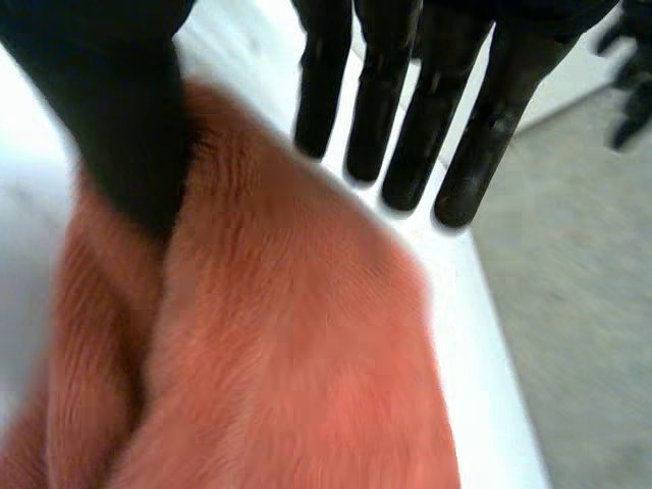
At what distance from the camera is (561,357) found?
0.61m

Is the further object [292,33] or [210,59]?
[292,33]

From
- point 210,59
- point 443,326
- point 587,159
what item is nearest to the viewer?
point 210,59

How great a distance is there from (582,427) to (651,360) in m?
0.13

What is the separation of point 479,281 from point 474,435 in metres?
0.34

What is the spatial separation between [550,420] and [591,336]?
13.8 centimetres

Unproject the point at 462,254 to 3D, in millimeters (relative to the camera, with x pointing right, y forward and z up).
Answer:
(236, 680, -22)

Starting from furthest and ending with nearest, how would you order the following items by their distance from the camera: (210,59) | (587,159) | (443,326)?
(587,159) > (443,326) > (210,59)

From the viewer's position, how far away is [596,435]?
0.54 m

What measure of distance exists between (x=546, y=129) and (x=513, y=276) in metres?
0.32

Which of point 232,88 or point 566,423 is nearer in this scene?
point 232,88

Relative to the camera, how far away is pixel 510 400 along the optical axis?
0.56 m

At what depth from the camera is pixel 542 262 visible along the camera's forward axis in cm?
69.0

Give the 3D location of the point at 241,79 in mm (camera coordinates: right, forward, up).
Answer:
(-70, 347, 140)

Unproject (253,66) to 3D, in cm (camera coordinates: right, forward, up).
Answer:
(-6.4, 37.1, 16.2)

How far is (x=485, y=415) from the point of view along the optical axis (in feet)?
1.52

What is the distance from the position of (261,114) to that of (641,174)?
2.109 ft

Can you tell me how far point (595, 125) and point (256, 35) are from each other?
0.66 metres

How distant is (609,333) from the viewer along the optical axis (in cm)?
58.3

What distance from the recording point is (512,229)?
75.0cm

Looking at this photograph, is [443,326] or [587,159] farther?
[587,159]

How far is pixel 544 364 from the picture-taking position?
0.62 meters

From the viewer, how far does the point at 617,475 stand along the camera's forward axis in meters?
0.51
